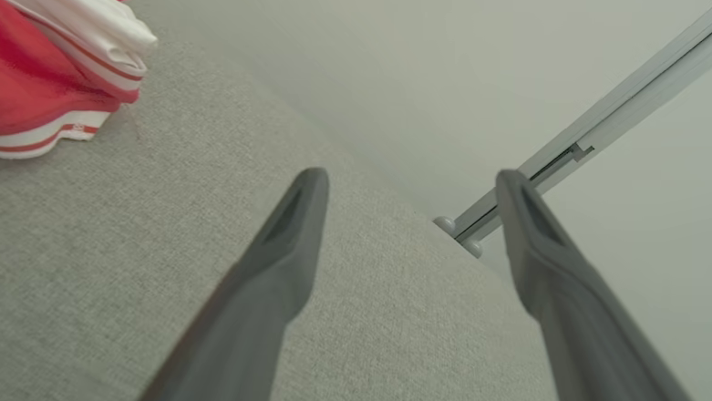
[INFO] lens-to-spot at pixel 275,164 distance: 0.355 m
[INFO] lens-to-spot at pixel 343,267 distance: 0.324 m
[INFO] lens-to-spot at pixel 77,256 distance: 0.222 m
[INFO] lens-to-spot at pixel 186,267 distance: 0.250 m
[INFO] lens-to-spot at pixel 241,22 distance: 0.692 m
[INFO] lens-to-spot at pixel 139,332 distance: 0.217 m
